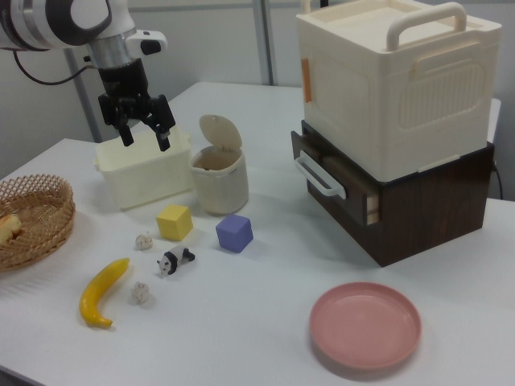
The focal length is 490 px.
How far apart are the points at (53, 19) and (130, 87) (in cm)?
17.9
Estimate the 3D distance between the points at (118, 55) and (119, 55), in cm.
0.2
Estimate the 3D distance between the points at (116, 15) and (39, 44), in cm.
12.7
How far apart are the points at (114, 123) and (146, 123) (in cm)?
9.6
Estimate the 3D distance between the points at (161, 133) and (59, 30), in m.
0.25
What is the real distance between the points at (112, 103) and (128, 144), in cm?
8.5
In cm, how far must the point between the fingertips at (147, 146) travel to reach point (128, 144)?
4.4
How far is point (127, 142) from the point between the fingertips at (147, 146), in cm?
4.5
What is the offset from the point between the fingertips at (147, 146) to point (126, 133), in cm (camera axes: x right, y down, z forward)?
-4.2, -2.6, 0.9
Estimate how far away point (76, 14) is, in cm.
68.8
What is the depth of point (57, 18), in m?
0.68
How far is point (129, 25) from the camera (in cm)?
79.7
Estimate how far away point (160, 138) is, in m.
0.88
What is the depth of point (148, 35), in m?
0.81
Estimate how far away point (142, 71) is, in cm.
84.5
